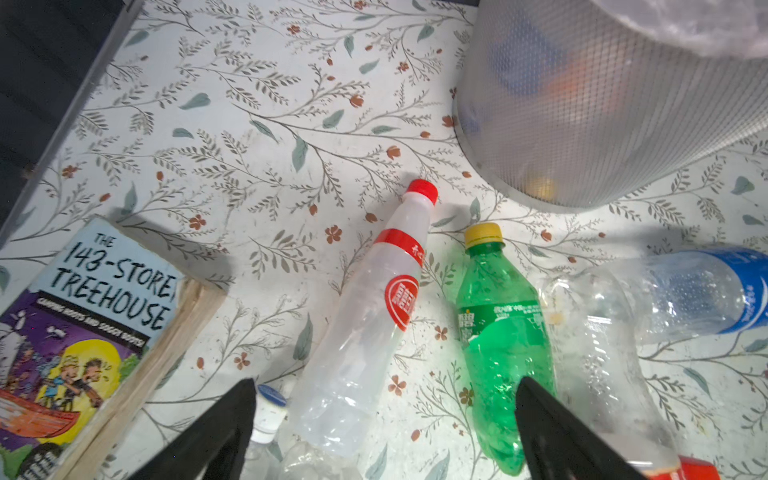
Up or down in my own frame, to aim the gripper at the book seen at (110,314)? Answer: Down.
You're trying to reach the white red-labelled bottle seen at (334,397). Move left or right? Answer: Left.
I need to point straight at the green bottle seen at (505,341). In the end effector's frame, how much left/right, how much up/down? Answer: Right by 8.4 centimetres, down by 5.2 centimetres.
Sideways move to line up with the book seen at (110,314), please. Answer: Left by 20.3 centimetres.
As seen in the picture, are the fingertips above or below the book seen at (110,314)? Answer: Below.
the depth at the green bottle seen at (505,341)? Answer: About 18.4 centimetres.
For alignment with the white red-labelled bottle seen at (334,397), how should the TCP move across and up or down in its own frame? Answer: Left by 3.0 centimetres, down by 6.9 centimetres.
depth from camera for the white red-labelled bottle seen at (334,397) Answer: About 16.8 centimetres.
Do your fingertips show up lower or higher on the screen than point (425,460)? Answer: Higher.
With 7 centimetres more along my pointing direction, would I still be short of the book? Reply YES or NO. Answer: YES.
